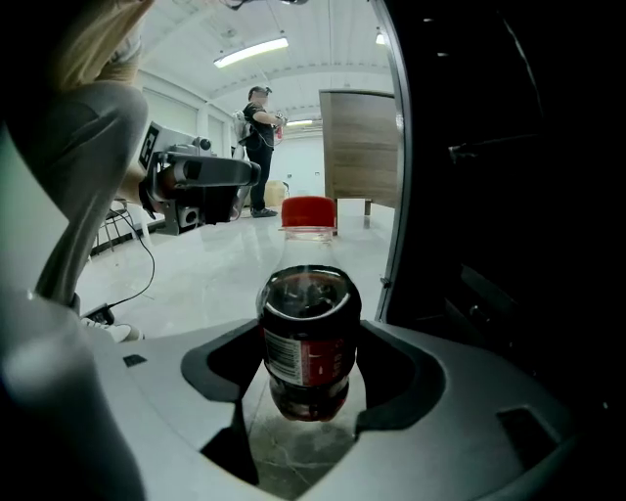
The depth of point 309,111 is 370.4 centimeters.
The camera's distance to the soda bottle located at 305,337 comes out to 7.4 centimeters.
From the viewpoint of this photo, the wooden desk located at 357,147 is 62.2 centimeters away.
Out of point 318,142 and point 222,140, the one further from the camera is point 318,142.
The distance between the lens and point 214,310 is 28.2 centimeters.
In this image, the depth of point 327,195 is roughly 72.5 centimeters.
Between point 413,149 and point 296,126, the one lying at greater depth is point 296,126.
